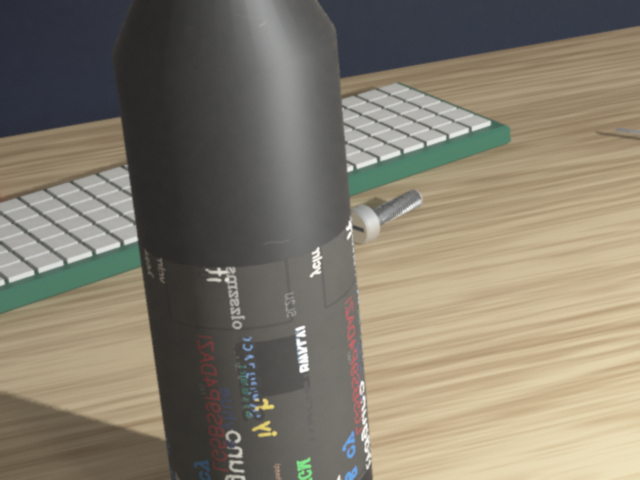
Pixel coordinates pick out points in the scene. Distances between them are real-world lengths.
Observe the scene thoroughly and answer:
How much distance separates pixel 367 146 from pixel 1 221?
0.25 m

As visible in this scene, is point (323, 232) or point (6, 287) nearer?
point (323, 232)

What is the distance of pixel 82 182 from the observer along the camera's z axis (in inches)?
44.46

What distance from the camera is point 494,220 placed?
1.06m

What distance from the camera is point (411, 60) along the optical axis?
3.71 m

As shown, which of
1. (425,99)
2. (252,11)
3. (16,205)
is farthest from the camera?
(425,99)

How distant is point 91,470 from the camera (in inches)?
32.72

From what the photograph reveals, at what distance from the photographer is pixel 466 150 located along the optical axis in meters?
1.15

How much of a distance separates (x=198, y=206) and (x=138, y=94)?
0.158 feet

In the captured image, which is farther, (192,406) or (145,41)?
(192,406)

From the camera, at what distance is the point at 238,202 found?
25.63 inches

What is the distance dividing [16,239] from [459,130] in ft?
1.01

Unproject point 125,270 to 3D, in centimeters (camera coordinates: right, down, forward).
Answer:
(-11.7, 1.8, 103.3)

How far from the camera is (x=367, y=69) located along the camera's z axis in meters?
3.68

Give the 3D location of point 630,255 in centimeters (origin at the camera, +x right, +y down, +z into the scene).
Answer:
(18.1, 0.9, 99.9)

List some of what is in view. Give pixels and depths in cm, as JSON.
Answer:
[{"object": "bolt", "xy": [381, 215], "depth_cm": 104.6}]

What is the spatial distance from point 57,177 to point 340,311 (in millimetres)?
535

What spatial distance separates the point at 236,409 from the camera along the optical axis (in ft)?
2.26
